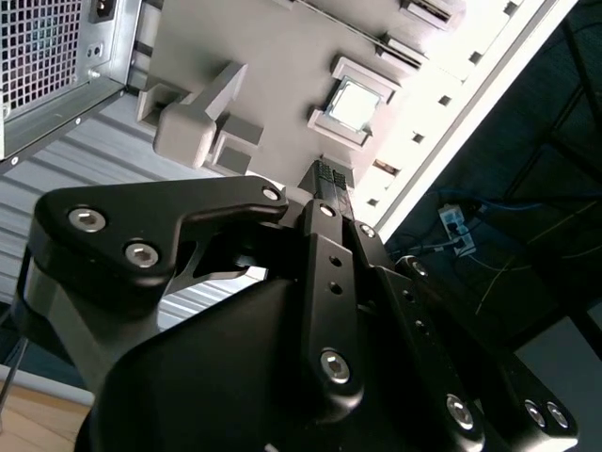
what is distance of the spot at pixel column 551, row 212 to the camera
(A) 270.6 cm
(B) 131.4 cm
B
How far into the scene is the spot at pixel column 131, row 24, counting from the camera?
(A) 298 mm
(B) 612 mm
A
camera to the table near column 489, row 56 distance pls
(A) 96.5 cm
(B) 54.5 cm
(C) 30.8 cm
C
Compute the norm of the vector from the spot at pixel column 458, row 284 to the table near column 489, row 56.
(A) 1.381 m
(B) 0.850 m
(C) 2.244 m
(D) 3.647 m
A
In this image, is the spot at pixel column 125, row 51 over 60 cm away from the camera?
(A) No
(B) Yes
A
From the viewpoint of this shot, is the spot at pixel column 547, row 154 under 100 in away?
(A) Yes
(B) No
A
